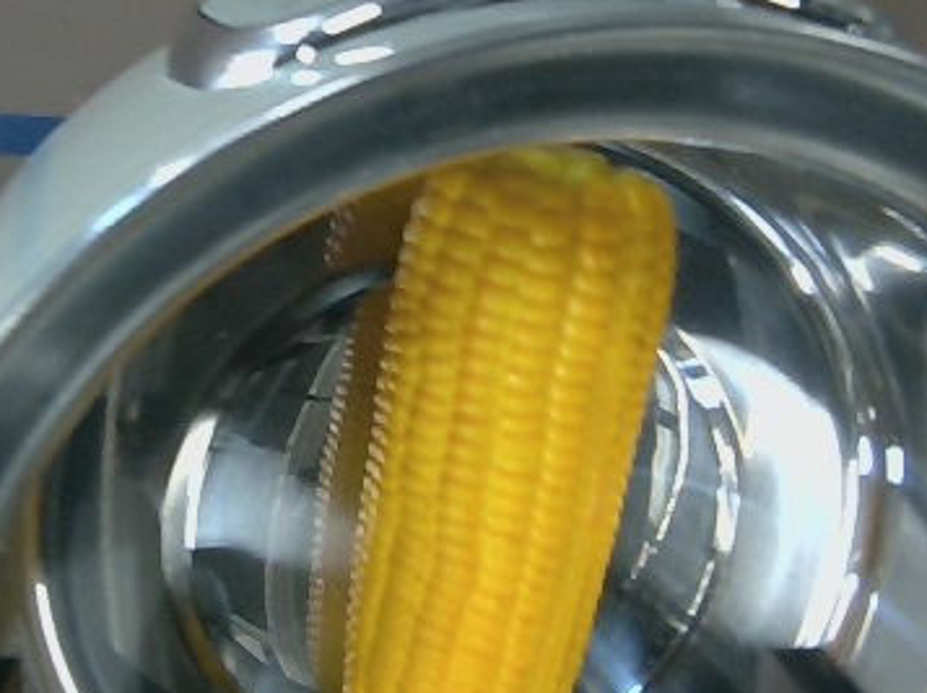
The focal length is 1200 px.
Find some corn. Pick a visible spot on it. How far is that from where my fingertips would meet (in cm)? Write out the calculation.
Where the fingertips would meet: at (380, 681), depth ~ 16.0 cm
Corn: at (531, 291), depth ~ 21.2 cm
Forward = object depth - fingertip depth = 21.2 - 16.0 = 5.2 cm
Right of the fingertips ~ 3.0 cm
Down from the fingertips ~ -5.0 cm
Distance = sqrt(forward**2 + right**2 + down**2) = sqrt(5.2**2 + 3.0**2 + (-5.0)**2) = 7.8 cm
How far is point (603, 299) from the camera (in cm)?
21.2
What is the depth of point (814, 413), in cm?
26.0
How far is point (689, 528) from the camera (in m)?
0.28
